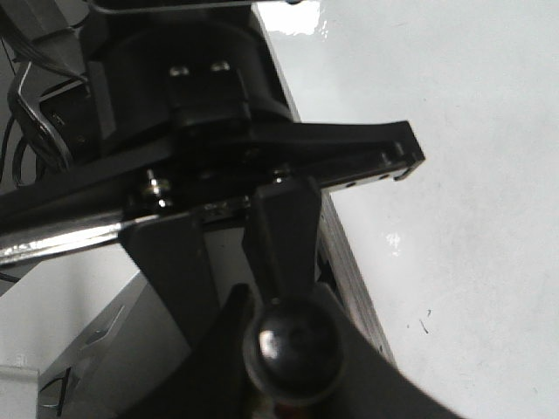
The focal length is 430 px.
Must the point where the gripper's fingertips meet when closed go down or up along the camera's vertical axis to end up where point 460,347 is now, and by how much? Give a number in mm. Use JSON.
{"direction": "down", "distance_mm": 60}

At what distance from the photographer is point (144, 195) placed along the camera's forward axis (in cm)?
13.1

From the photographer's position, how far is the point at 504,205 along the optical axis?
28.9 cm

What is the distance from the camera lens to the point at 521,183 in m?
0.289

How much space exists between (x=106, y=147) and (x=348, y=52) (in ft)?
1.227

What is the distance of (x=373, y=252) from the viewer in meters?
0.332

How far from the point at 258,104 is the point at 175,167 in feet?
0.105

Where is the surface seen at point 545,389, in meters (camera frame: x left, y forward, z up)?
(-0.144, 0.236, -0.104)

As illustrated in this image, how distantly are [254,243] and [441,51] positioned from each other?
316 millimetres

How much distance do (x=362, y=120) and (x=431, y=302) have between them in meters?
0.182

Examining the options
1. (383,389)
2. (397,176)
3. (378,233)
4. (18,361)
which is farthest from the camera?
(18,361)

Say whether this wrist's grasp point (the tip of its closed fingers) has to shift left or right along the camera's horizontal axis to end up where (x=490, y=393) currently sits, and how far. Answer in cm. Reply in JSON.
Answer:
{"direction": "right", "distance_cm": 12.0}

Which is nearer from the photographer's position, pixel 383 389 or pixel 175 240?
pixel 383 389

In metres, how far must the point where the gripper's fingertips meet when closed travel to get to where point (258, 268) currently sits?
0.026

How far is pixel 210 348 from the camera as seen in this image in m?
0.081

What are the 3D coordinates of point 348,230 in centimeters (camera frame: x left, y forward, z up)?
(-5.5, 35.3, -2.5)

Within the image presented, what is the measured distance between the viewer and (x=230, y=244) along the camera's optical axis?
0.534 ft

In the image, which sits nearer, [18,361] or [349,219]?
[349,219]

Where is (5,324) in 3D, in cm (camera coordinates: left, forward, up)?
(25.5, 39.6, -11.4)

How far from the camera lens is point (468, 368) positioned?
0.262 m

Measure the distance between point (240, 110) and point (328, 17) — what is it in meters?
0.427

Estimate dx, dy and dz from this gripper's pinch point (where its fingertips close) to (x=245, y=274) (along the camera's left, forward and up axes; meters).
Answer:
(0.014, 0.041, 0.004)

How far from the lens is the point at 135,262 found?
0.128 metres

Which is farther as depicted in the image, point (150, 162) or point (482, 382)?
point (482, 382)

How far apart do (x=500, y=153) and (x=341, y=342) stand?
11.02 inches

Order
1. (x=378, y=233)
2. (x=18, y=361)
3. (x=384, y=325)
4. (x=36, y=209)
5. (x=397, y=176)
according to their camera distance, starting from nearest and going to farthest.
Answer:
(x=36, y=209) < (x=397, y=176) < (x=384, y=325) < (x=378, y=233) < (x=18, y=361)

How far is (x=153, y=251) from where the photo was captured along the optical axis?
0.128 m
